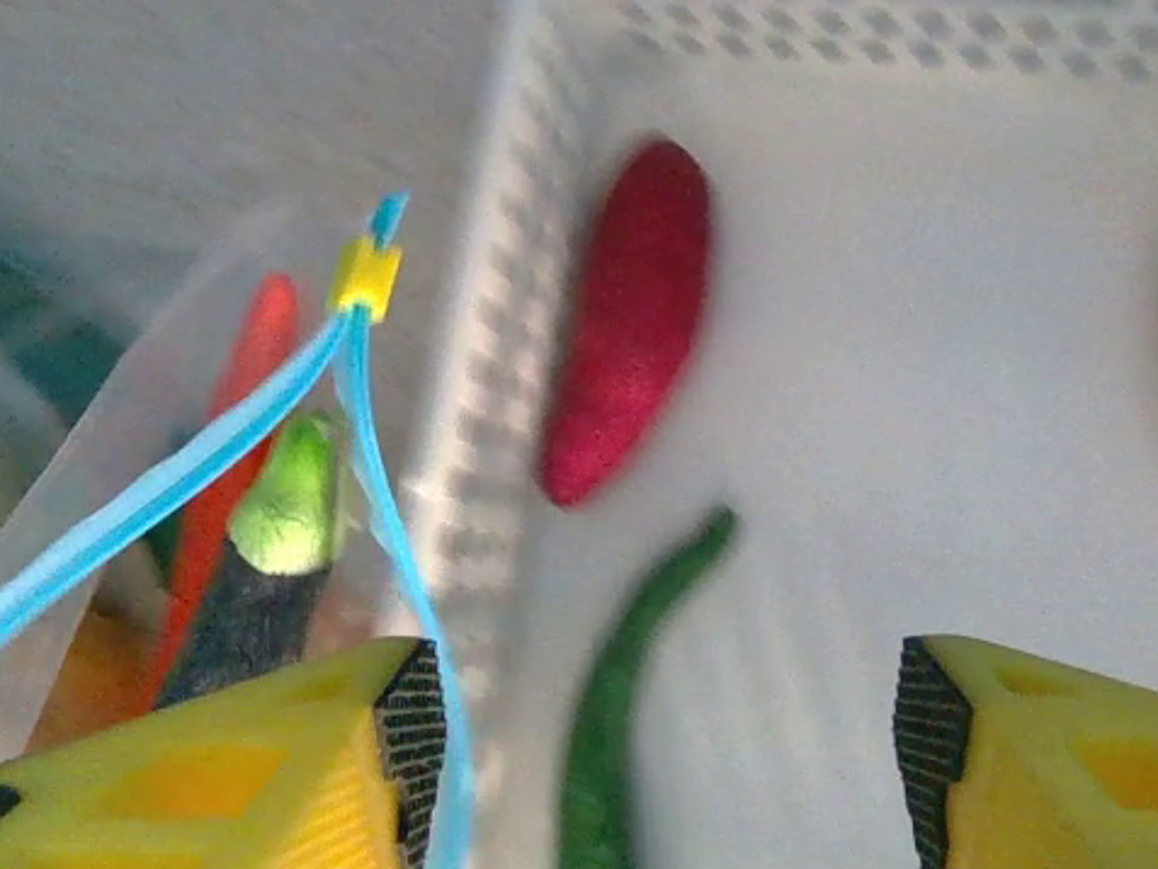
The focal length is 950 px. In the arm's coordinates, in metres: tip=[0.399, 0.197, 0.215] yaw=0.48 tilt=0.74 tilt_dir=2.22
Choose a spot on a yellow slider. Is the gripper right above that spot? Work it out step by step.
Yellow slider: at (367, 275)
Going straight down, the gripper lands at: (769, 625)
Gap right in the picture ≈ -0.066 m
Gap up in the picture ≈ 0.067 m
Picture right, in the arm's axes = (cos(yaw), sin(yaw)) = (cos(0.48), sin(0.48)) = (0.887, 0.462)
Picture up, in the arm's axes = (-sin(yaw), cos(yaw)) = (-0.462, 0.887)
Move = gap right · picture right + gap up · picture up = -0.066 · (0.887, 0.462) + 0.067 · (-0.462, 0.887) = (-0.089, 0.029) m
Goal = tip + move = (0.399, 0.197) + (-0.089, 0.029) = (0.310, 0.226) m
Distance to move = √((-0.089)² + 0.029²) = 0.094 m
Lined up (within 0.02 m)? 0.094 ≥ 0.02, so no
